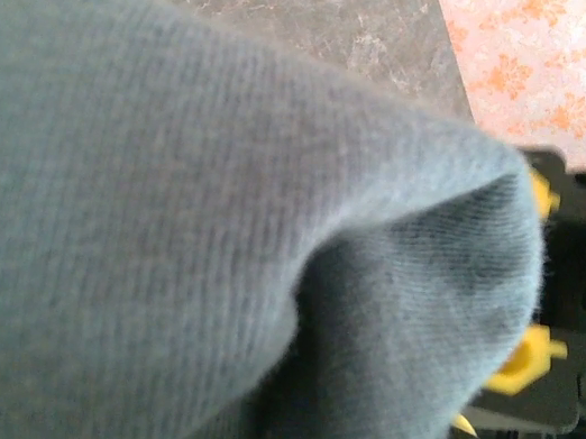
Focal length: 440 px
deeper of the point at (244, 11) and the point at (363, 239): The point at (244, 11).
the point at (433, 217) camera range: 0.066 metres.
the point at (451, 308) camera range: 0.066 metres.
